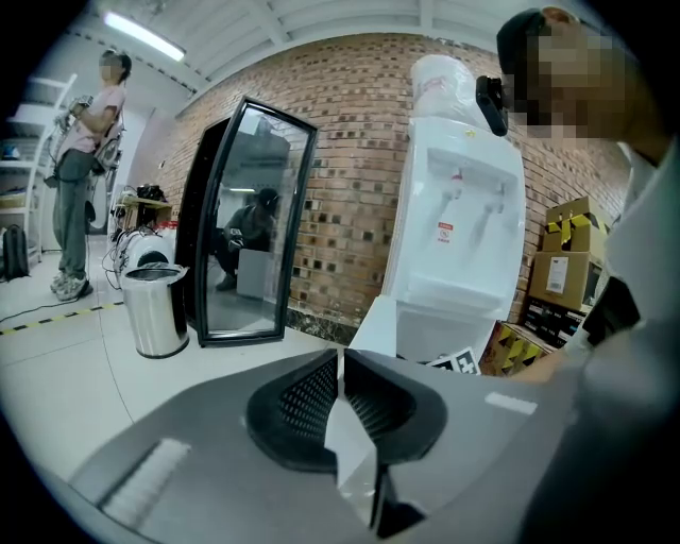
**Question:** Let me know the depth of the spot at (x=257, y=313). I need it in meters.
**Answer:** 0.656 meters

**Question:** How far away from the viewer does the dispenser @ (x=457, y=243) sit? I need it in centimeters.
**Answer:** 30.6 centimeters

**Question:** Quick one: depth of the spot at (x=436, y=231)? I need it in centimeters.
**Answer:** 31.4 centimeters

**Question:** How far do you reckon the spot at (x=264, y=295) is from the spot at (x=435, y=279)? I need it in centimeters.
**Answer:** 64.7 centimeters

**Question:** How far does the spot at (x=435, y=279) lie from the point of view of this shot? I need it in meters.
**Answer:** 0.311 meters

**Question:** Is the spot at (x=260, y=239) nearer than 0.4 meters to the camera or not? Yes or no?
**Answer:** no

